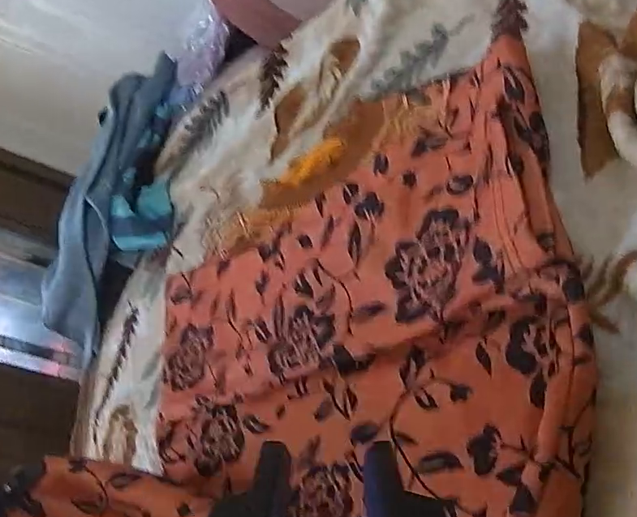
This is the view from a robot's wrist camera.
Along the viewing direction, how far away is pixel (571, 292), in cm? 23.5 centimeters
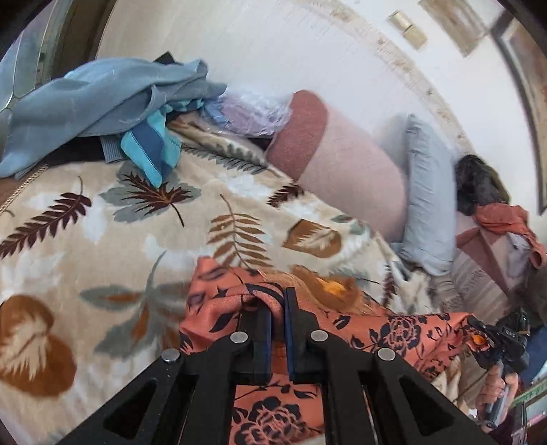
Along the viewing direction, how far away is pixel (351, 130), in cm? 61.0 centimeters
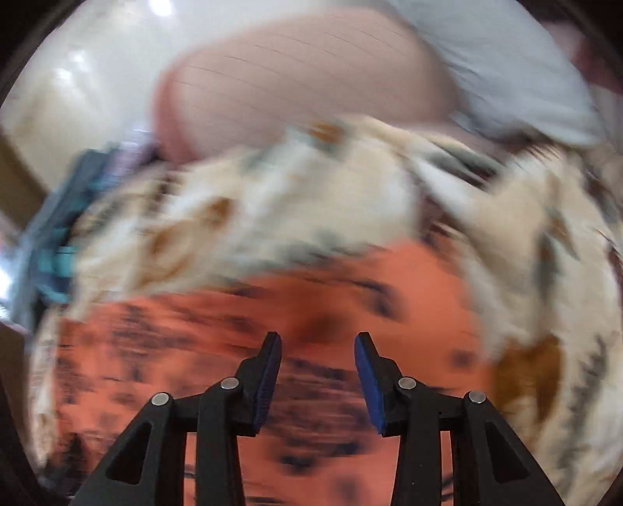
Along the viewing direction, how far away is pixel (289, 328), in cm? 14.6 centimeters
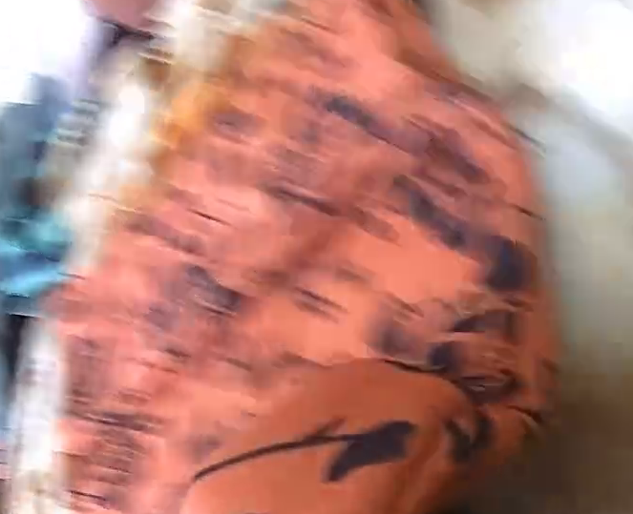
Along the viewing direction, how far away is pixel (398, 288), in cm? 21.8 centimeters
